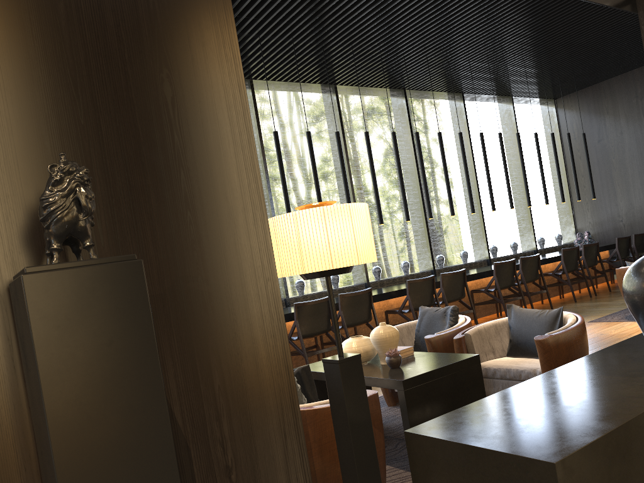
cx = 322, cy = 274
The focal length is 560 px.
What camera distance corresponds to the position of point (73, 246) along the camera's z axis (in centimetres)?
129

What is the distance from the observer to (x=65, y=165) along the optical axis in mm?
1165

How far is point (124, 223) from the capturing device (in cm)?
149

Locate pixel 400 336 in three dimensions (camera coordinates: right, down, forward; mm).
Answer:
(619, 487, 4399)

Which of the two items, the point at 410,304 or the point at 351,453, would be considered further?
the point at 410,304

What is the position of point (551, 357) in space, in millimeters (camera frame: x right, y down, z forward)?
(1252, 454, 3041)

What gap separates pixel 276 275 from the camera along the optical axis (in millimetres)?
1736

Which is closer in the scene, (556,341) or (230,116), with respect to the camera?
(230,116)

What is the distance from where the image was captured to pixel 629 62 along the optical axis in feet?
33.6

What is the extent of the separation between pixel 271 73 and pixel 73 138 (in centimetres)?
679

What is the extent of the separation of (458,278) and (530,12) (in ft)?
11.7

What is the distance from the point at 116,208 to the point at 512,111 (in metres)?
11.2

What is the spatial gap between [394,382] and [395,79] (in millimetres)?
7265

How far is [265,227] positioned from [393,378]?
53.4 inches

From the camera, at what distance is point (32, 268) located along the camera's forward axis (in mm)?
1103

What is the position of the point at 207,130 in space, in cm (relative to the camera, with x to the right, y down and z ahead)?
(-34, -43, 165)

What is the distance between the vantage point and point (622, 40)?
29.2ft

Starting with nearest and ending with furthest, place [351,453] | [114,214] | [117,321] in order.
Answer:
[117,321] < [114,214] < [351,453]

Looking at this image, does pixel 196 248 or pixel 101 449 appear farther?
pixel 196 248

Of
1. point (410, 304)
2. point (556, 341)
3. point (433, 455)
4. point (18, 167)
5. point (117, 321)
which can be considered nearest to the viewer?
point (117, 321)

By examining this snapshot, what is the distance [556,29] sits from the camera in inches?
313

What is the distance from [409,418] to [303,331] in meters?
3.11

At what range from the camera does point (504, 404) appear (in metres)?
2.03
